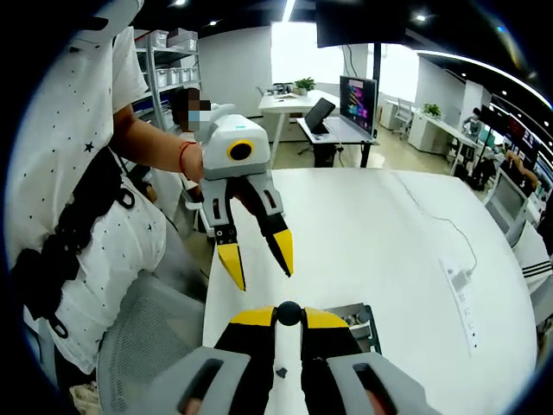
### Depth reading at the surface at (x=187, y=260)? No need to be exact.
366 mm.

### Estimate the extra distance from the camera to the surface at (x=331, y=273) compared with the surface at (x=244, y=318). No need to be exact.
280 mm.

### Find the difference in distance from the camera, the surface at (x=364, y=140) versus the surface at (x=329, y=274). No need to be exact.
250 mm.

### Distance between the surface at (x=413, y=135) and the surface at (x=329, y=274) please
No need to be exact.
3865 mm.

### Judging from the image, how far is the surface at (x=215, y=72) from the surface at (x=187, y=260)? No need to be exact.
4406 mm.

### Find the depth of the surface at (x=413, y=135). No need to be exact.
2719 mm.

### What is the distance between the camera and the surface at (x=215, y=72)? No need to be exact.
2877 mm.

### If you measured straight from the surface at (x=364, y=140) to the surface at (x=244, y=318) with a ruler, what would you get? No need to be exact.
715 mm.

